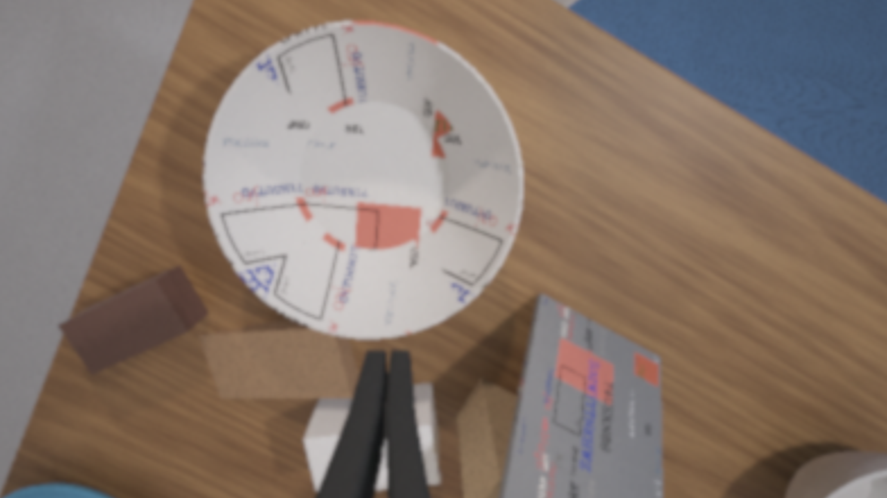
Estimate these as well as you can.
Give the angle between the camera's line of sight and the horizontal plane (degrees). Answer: 73 degrees
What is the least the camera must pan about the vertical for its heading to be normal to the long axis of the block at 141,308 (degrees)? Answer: 24 degrees
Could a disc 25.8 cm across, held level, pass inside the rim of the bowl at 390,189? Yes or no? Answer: no
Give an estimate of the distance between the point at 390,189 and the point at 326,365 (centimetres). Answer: 11.5 cm
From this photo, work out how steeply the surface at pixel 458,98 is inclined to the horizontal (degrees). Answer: 56 degrees
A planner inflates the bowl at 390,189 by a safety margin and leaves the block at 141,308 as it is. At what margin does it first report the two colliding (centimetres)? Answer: 6.6 cm
